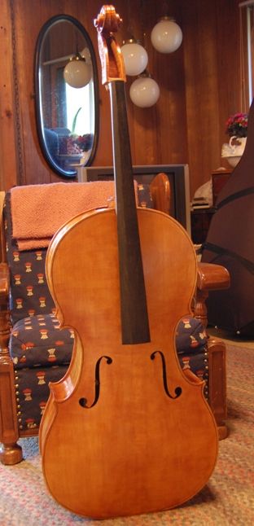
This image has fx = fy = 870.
Operator: Give your best guess for how wide the mirror frame is.
A) 1.8 feet B) 0.5 feet C) 0.9 feet D) 0.2 feet
Robot: C
Operator: What would you say the width of the oval mirror is?
A) 0.3 feet B) 0.9 feet C) 0.5 feet
Robot: B
Operator: Please estimate the real-world length of the oval mirror, taking its longest visible dimension.
A) 2.5 feet B) 9.1 feet C) 4.7 feet
Robot: A
Operator: Please, the length of the cello pegbox?
A) 0.5 feet B) 1.0 feet
Robot: A
Operator: Which has the larger depth value, the mirror frame or the cello?
A) the mirror frame B) the cello
Robot: A
Operator: What's the real length of the mirror frame, longest dimension?
A) 2.5 feet B) 5.3 feet
Robot: A
Operator: depth from camera for the oval mirror
A) 19.5 feet B) 13.2 feet
Robot: B
Operator: How far off is the cello pegbox from whoever took this picture?
A) 12.4 feet B) 8.6 feet C) 6.0 feet
Robot: C
